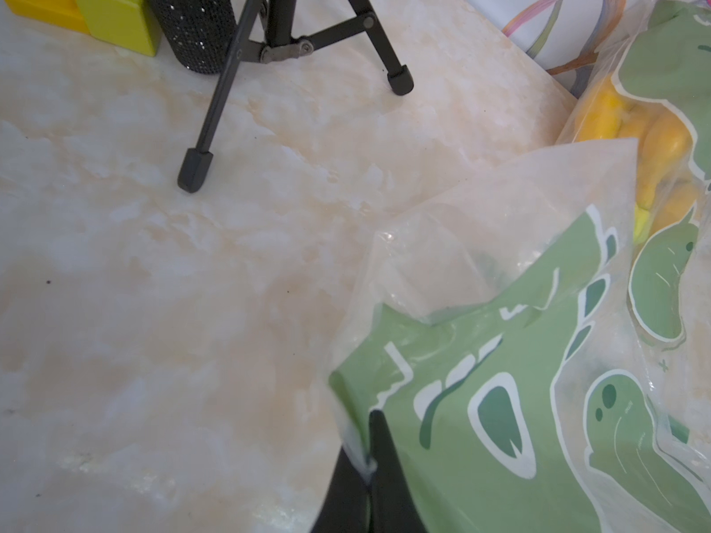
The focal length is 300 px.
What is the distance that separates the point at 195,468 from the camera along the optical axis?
5.52 inches

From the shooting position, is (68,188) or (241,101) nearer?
(68,188)

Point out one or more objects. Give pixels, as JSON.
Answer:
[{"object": "empty-looking zip-top bag", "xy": [477, 416]}]

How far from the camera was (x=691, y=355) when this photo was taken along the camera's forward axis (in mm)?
291

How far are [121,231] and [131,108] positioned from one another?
0.064 meters

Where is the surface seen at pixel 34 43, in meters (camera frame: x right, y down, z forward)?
(-0.161, -0.105, 0.154)

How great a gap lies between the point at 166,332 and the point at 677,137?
362 mm

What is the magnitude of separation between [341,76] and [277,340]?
0.178m

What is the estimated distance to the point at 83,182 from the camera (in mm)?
149

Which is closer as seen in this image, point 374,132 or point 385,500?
point 385,500

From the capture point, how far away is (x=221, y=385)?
15.0 centimetres

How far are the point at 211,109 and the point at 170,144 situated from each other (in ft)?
0.132

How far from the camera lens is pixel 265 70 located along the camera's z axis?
0.195 metres

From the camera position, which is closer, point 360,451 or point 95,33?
point 360,451

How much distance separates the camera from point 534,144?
0.910ft

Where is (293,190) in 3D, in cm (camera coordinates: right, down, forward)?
(-3.8, -4.4, 18.4)

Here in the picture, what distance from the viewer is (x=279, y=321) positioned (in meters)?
0.166

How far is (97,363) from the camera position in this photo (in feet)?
0.449
